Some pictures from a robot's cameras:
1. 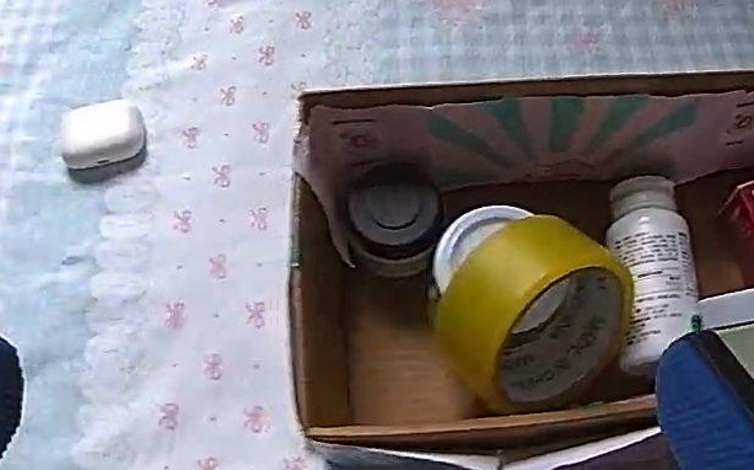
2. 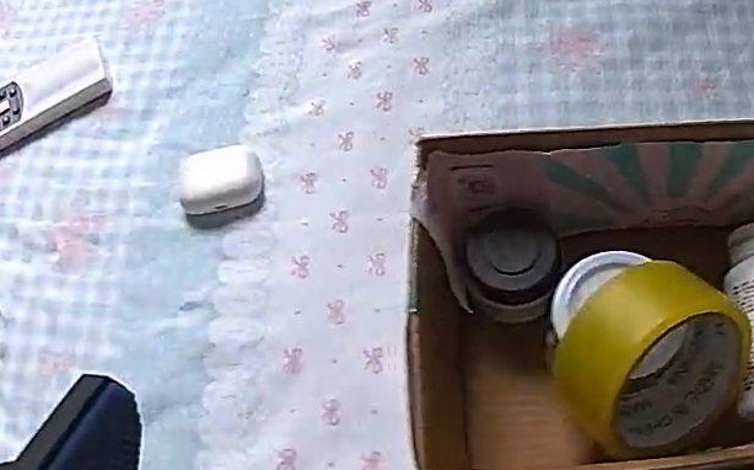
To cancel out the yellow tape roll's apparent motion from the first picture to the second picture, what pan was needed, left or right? Right
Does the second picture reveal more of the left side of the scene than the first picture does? Yes
